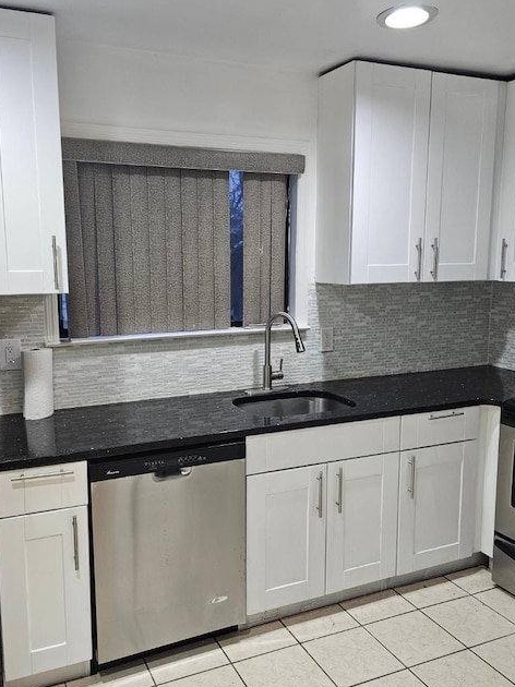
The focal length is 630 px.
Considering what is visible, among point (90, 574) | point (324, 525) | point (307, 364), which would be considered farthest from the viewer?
point (307, 364)

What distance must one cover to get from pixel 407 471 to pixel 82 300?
1622 mm

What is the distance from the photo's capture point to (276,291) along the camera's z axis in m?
3.18

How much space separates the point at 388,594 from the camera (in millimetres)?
2880

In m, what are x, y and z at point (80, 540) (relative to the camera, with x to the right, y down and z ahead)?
(-0.62, 0.68, 2.18)

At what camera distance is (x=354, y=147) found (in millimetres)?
2846

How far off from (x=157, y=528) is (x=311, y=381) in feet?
4.10

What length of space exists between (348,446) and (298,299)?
86 cm

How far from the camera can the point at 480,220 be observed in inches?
126

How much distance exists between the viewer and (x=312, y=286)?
320cm

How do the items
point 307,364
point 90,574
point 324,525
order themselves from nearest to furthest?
1. point 90,574
2. point 324,525
3. point 307,364

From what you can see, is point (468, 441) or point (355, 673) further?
point (468, 441)

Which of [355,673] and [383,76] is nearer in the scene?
[355,673]

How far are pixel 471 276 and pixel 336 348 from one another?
770 millimetres

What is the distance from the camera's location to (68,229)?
2691 mm

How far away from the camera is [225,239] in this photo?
9.87 ft

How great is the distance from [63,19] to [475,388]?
2424mm

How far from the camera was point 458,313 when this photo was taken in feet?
11.9

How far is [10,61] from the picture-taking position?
2212 mm

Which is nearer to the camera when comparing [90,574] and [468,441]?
[90,574]

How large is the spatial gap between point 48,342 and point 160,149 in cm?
97

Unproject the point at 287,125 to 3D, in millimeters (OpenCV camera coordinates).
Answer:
(142, -1036, 3036)

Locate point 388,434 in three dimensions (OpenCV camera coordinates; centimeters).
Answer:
(57, 40, 276)
